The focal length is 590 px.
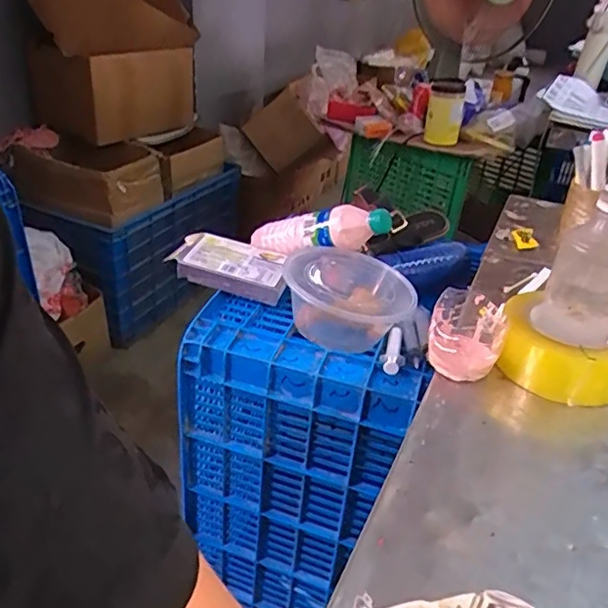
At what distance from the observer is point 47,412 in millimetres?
201

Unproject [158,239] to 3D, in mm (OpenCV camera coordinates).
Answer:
(-459, -202, 1851)

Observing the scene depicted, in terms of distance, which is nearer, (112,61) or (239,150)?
(112,61)

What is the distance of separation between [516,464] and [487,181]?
1784 mm

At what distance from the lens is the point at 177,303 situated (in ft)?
6.329

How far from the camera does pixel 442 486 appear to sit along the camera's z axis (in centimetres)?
42.1

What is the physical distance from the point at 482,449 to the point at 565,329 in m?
0.162

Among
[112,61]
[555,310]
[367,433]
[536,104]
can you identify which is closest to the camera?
[555,310]

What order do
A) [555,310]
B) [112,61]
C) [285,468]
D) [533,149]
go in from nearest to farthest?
[555,310] < [285,468] < [112,61] < [533,149]

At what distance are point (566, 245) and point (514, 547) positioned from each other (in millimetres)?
251

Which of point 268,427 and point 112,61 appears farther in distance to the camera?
point 112,61

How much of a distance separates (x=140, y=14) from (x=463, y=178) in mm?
1042

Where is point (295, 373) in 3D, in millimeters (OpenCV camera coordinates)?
(-10, 85, 712)

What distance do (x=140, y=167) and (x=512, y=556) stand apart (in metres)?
1.562

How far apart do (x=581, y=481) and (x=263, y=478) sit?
0.479 meters

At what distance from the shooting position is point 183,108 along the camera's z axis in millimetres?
2045

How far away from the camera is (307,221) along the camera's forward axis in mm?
839

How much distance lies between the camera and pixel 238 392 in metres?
0.752

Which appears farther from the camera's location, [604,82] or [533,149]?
[533,149]

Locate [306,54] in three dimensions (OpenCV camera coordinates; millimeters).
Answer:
(10, -1060, 2486)

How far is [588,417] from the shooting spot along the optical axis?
0.499 metres

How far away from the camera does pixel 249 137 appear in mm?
2419

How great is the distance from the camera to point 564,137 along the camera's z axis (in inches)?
53.98
